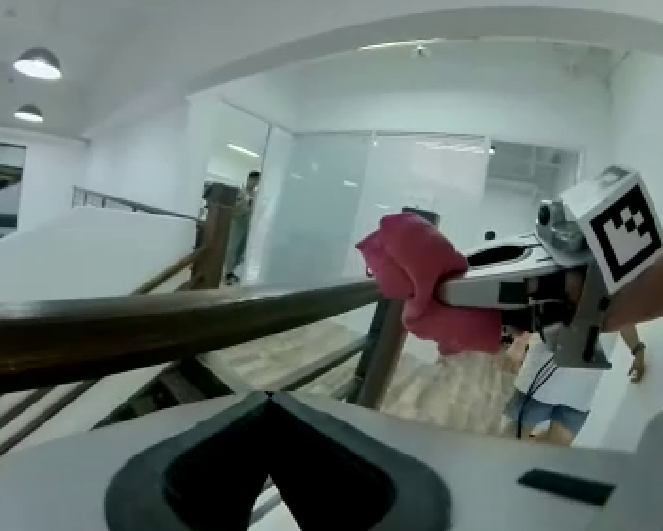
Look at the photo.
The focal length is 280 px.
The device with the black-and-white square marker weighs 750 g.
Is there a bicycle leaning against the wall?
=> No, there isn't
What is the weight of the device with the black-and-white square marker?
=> 750 g
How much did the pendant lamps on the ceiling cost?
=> The photo doesn't show what the lamps cost, so I can't tell.
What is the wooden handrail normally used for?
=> Holding on for support
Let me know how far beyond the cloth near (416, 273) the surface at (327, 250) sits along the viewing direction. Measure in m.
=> 3.57 meters.
